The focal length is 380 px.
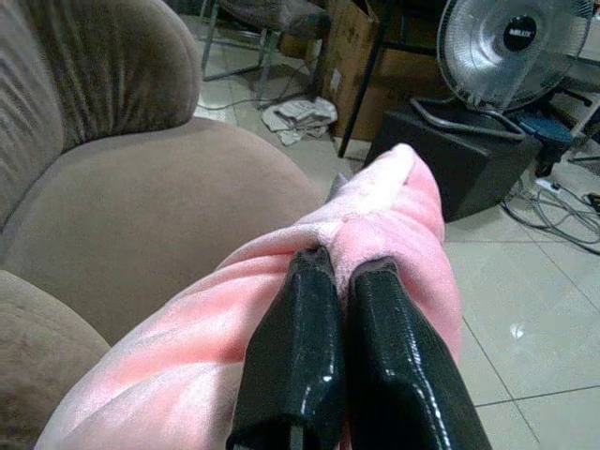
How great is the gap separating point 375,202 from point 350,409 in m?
0.092

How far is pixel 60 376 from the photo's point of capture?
24.4 cm

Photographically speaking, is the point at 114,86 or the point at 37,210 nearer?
the point at 37,210

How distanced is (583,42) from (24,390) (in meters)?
1.507

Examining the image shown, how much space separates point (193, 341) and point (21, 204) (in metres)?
0.604

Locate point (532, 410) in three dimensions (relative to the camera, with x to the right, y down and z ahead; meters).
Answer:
(0.554, 0.443, 0.927)

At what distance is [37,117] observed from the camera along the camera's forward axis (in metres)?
0.594

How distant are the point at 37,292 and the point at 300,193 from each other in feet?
1.573

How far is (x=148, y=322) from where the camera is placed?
12.6cm

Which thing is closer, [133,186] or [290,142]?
[133,186]

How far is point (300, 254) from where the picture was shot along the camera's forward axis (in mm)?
95

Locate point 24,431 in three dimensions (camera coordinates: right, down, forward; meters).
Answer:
(-0.155, 0.114, 0.216)

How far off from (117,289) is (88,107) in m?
0.388

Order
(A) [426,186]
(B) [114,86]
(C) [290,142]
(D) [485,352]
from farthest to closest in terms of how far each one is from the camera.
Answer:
(C) [290,142], (D) [485,352], (B) [114,86], (A) [426,186]

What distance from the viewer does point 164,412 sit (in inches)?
3.24

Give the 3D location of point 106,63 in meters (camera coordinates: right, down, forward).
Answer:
(-0.344, -0.287, 0.672)

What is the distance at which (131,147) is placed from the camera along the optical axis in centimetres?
71.8

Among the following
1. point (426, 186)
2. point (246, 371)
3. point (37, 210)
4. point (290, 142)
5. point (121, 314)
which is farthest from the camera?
point (290, 142)

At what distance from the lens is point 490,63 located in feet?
3.931

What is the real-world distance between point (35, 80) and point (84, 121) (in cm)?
11.2

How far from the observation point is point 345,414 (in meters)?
0.063

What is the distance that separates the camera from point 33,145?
586 mm

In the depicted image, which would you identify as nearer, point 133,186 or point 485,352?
point 133,186
